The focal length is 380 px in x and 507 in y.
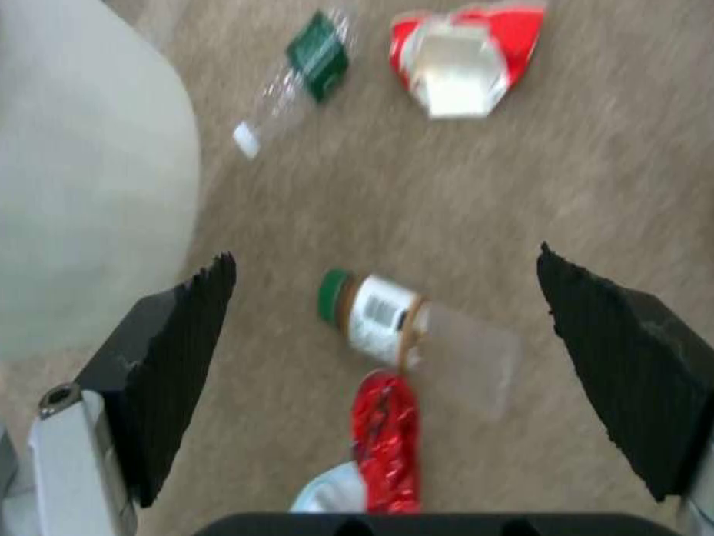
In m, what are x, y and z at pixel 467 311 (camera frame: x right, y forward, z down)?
(0.099, 0.332, 0.029)

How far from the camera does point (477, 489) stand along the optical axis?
292 millimetres

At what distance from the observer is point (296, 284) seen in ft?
1.311

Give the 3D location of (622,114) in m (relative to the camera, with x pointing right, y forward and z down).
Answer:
(0.245, 0.339, -0.106)

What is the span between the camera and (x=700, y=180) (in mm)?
304

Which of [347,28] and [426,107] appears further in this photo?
[347,28]

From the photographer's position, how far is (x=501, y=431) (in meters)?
0.298

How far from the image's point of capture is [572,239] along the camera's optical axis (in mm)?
323

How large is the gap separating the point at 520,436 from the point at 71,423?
30.1 cm

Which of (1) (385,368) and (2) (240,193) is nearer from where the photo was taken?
(1) (385,368)

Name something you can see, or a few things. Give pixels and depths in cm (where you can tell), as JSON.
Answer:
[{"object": "small clear green-capped bottle", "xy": [408, 327]}, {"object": "crushed red wrapper", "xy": [387, 438], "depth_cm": 27.3}]

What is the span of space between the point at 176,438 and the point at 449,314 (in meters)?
0.245

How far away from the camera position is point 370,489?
26.5 cm

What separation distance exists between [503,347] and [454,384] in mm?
44

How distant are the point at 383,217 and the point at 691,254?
25.8cm

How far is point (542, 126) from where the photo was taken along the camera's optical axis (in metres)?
0.361

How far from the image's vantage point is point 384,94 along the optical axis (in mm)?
433

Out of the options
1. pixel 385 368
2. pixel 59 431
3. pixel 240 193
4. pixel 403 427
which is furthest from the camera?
pixel 240 193
